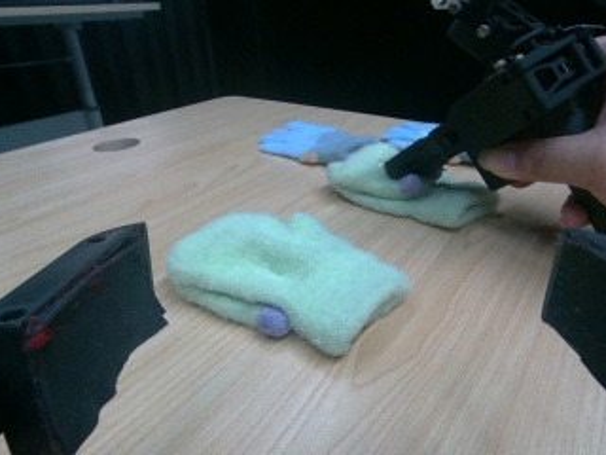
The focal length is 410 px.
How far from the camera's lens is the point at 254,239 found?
0.221 meters

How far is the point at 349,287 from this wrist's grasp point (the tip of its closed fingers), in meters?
0.081

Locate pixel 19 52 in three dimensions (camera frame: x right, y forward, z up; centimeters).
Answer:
(-109.7, 160.3, 68.0)

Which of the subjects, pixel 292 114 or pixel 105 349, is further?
pixel 292 114

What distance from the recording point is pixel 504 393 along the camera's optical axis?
15.8 centimetres

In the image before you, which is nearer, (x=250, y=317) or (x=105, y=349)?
(x=105, y=349)

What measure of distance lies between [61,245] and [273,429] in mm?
201

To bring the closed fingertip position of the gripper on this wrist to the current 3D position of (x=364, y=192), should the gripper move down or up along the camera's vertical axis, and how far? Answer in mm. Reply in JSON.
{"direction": "up", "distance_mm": 33}

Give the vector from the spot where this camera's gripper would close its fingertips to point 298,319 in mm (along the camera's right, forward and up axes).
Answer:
(-14, 67, -33)

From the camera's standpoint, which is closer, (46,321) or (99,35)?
(46,321)

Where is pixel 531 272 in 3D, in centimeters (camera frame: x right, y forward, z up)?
(12.7, 22.5, -2.5)

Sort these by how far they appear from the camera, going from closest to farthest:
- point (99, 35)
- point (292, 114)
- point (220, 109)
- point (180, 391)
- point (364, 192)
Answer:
point (180, 391) < point (364, 192) < point (292, 114) < point (220, 109) < point (99, 35)

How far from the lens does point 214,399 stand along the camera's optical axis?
161 millimetres

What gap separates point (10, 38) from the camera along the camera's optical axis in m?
1.568

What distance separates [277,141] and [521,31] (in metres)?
0.262

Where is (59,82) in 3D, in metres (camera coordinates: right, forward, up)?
(-1.035, 1.758, 0.617)

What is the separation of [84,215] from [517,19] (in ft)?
1.004

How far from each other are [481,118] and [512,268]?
0.085 metres

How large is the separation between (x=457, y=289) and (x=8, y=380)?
0.198 metres

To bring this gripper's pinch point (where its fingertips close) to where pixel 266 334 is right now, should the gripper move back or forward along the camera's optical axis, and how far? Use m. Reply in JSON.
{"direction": "forward", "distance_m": 0.073}

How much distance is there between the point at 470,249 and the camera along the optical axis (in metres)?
0.248

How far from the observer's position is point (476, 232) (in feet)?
0.870

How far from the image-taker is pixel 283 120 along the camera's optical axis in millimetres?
526

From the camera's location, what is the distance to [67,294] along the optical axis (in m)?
0.068

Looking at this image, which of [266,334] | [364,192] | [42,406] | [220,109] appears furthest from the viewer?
[220,109]

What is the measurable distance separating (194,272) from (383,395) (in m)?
0.105

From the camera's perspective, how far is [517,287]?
21.4 centimetres
